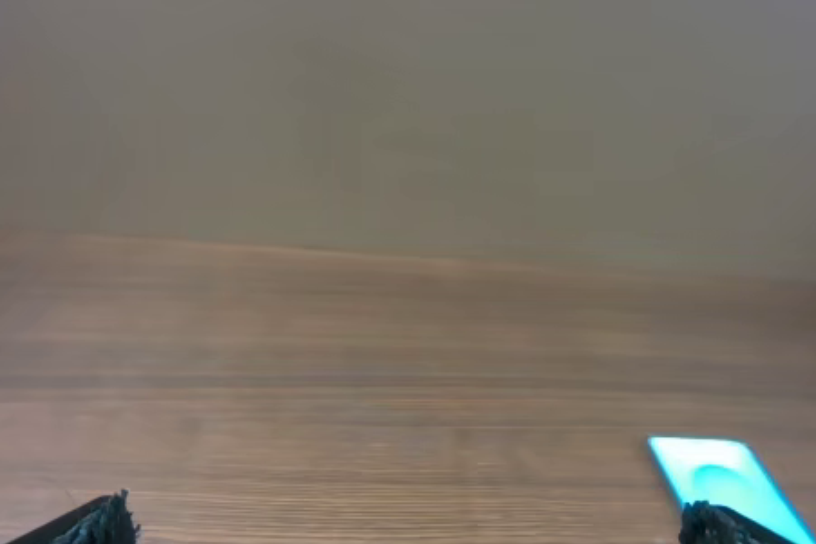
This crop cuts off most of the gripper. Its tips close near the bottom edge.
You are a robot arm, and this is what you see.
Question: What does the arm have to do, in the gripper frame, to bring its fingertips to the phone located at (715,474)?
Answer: Right: 0.187 m, then down: 0.175 m, then forward: 0.220 m.

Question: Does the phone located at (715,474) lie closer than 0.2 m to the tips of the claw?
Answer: No.

